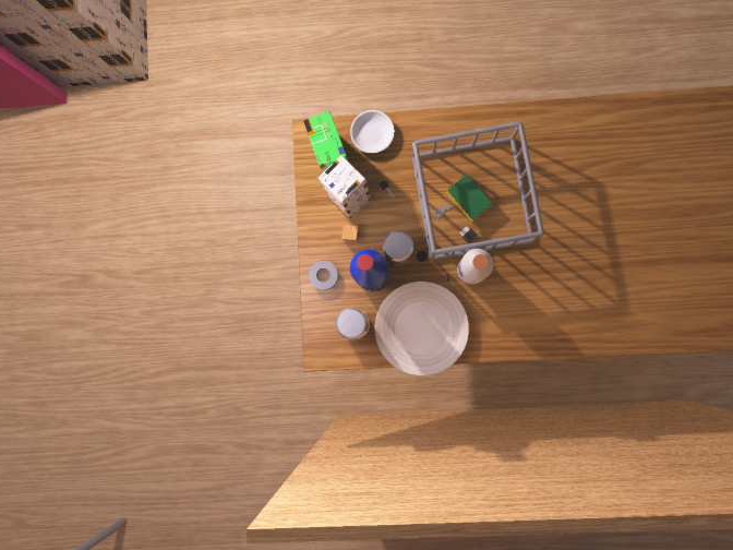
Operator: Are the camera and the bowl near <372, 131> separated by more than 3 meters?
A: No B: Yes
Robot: A: No
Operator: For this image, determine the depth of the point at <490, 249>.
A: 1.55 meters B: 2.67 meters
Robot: A: 1.55 meters
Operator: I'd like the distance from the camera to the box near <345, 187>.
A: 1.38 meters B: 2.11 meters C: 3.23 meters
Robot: A: 1.38 meters
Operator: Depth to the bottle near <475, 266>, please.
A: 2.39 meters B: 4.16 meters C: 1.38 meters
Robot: C: 1.38 meters
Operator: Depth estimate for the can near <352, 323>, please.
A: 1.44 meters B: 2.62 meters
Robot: A: 1.44 meters
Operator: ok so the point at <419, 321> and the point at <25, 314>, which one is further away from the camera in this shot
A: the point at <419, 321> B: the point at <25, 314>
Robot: B: the point at <25, 314>
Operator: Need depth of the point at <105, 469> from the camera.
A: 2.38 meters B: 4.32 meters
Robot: A: 2.38 meters
